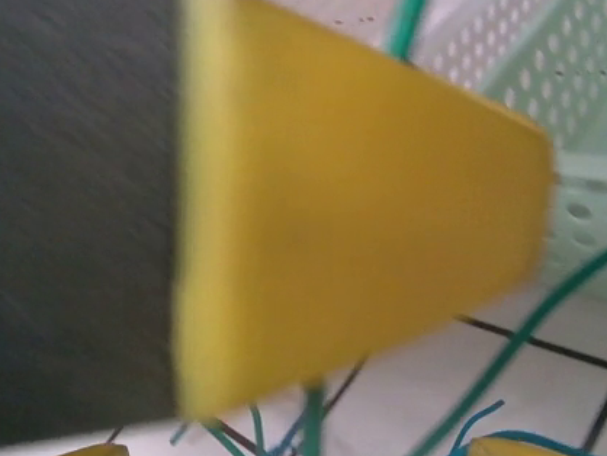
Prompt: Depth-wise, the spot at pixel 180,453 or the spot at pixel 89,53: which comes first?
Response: That would be the spot at pixel 89,53.

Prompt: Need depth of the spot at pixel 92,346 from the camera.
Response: Its depth is about 4.7 centimeters.

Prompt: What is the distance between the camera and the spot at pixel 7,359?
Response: The spot at pixel 7,359 sits about 4.9 centimeters away.

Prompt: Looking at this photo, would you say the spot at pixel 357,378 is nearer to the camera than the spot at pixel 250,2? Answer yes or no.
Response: no

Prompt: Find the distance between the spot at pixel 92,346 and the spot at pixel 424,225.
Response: Best guess: 3.0 centimeters.

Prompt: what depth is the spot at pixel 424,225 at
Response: Its depth is about 4.9 centimeters.

